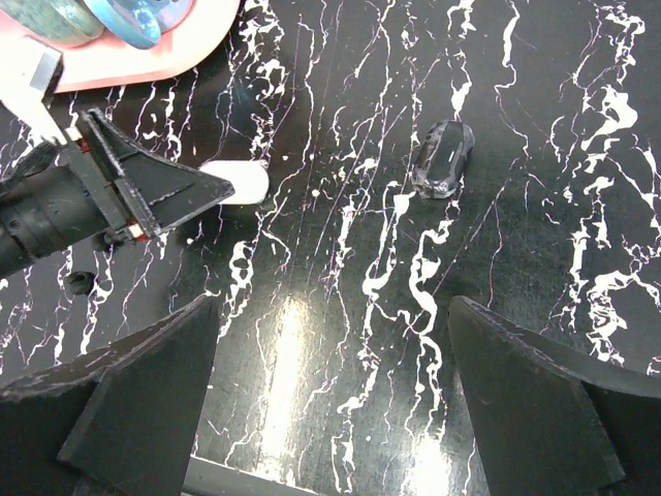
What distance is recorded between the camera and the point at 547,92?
34.1cm

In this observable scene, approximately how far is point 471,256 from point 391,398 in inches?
5.27

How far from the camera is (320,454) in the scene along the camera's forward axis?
1.111ft

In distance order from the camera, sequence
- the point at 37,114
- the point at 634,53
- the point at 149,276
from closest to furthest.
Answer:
the point at 37,114 < the point at 634,53 < the point at 149,276

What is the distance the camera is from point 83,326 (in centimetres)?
41.7

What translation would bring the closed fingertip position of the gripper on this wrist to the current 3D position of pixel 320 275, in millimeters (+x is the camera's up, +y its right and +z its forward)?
(-1, -11, 214)

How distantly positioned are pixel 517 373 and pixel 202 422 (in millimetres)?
345

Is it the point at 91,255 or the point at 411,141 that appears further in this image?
the point at 91,255

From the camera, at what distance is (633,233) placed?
0.31 meters

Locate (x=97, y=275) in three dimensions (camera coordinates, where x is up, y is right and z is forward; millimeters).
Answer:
(-24, -249, 422)

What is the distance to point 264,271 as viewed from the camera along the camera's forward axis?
37.7 centimetres

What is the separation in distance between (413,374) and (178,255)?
0.25 metres

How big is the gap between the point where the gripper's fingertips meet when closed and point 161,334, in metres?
0.06

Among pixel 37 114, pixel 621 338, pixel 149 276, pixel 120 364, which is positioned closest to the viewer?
pixel 120 364

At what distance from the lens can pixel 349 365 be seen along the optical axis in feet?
1.13

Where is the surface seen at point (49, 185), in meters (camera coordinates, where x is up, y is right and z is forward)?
(0.048, -0.203, 0.285)

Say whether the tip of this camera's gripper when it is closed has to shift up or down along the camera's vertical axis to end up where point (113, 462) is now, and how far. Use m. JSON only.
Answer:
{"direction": "down", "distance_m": 0.023}

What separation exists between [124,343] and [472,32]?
1.279 feet

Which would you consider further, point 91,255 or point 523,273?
point 91,255

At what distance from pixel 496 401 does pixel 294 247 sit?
28.3cm

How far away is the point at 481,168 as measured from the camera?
34.4cm

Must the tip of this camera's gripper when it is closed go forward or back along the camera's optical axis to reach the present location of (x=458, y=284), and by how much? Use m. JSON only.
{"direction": "forward", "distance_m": 0.184}

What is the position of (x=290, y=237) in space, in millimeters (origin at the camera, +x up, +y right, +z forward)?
(14, -41, 376)

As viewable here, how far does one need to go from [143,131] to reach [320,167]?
211 mm

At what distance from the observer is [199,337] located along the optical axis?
0.13 metres

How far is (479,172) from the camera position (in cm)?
34.4

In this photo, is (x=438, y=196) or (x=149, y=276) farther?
(x=149, y=276)
